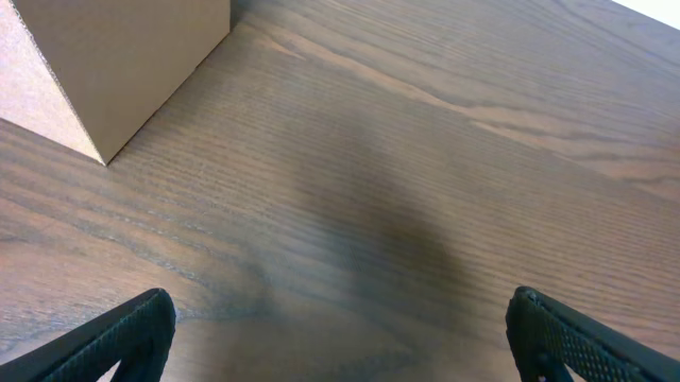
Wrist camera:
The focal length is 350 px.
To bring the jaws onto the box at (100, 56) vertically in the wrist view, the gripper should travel 6.2 centimetres up.
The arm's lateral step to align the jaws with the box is 10.5 centimetres to the left.
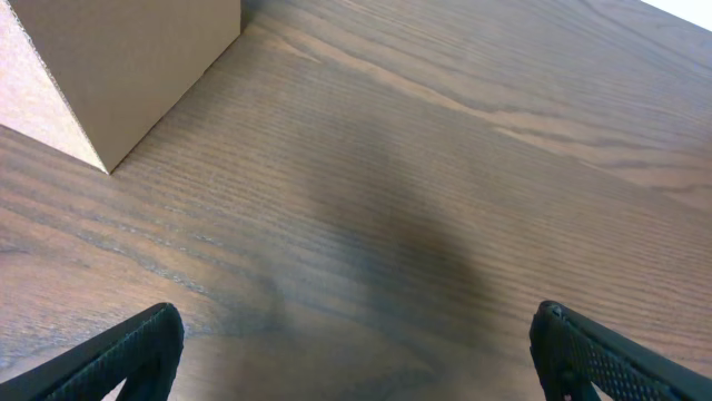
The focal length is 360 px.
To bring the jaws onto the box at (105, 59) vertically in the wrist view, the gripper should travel 6.2 centimetres up.
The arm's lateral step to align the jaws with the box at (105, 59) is 10.5 centimetres to the left.
